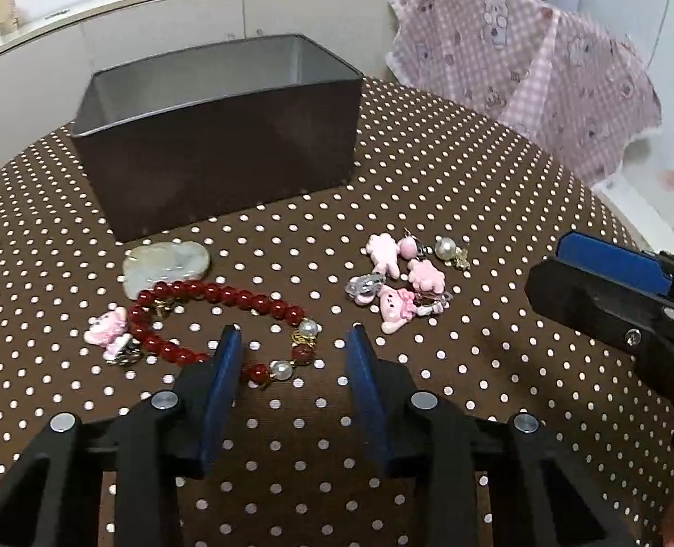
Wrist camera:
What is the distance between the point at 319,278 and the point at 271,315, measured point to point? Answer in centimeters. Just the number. 2.9
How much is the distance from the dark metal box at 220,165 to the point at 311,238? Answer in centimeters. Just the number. 5.8
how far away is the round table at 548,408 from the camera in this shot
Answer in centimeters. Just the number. 12.8
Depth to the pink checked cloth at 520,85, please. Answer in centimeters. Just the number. 54.3
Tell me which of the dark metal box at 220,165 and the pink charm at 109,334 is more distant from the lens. dark metal box
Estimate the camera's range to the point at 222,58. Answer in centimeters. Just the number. 18.7
